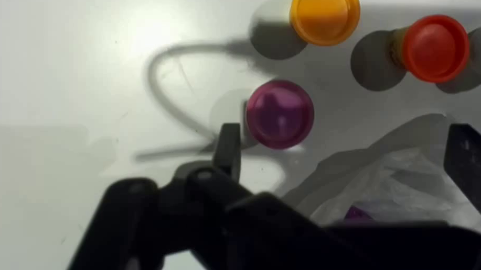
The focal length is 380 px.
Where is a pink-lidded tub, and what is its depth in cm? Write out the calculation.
Pixel: (280, 114)
Edges: (243, 114), (314, 114)
Apparent size = 314 - 243 = 71 px
Actual size ≈ 5.2 cm
Depth = focal length * actual size / apparent size = 380 * 5.2 / 71 = 27.8 cm
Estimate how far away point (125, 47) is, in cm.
31.9
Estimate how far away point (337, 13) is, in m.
0.28
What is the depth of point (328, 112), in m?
0.34
